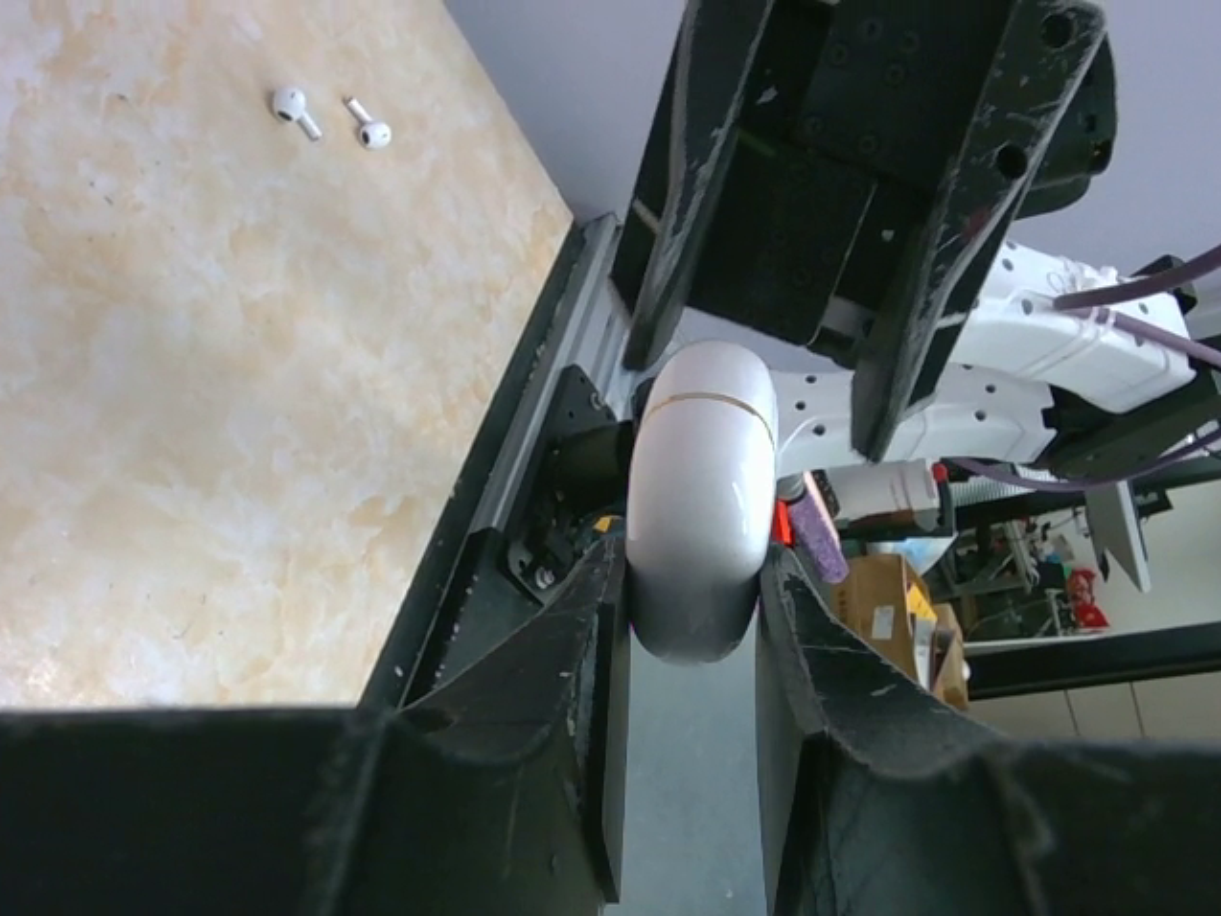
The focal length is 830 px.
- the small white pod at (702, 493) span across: 0.022 m.
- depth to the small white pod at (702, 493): 0.120 m.
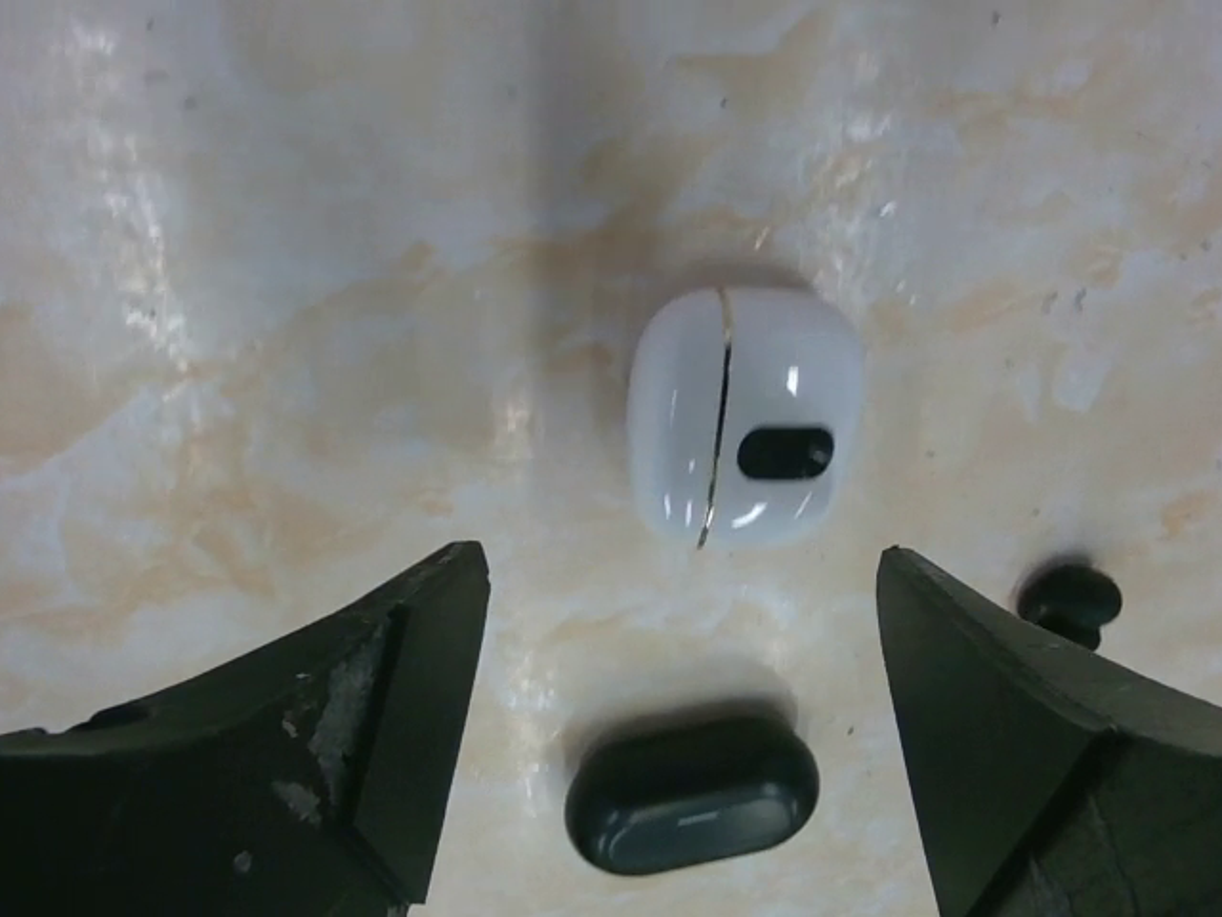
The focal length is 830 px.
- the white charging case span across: 0.043 m.
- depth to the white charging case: 0.145 m.
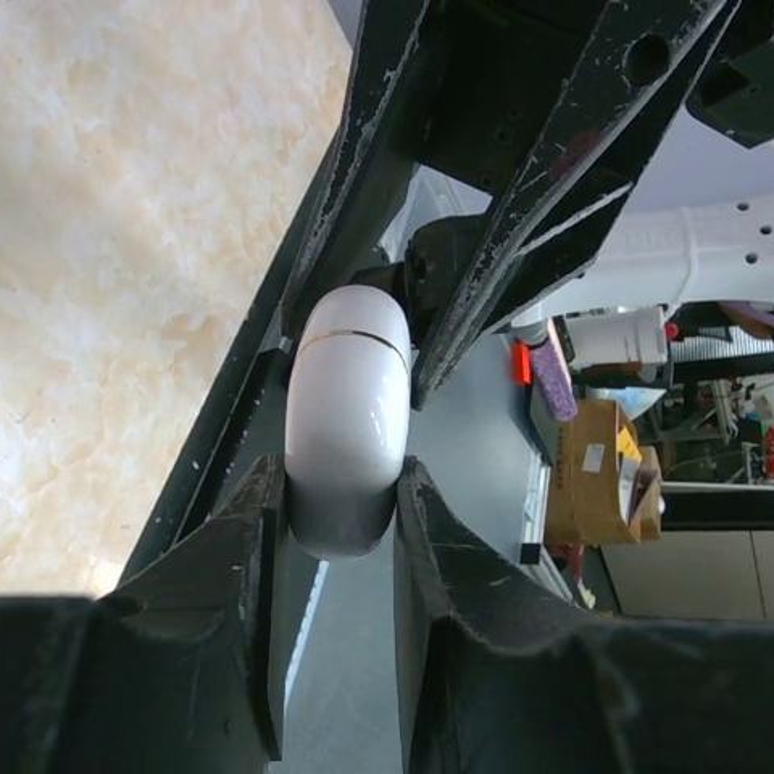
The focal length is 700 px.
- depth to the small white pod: 0.122 m.
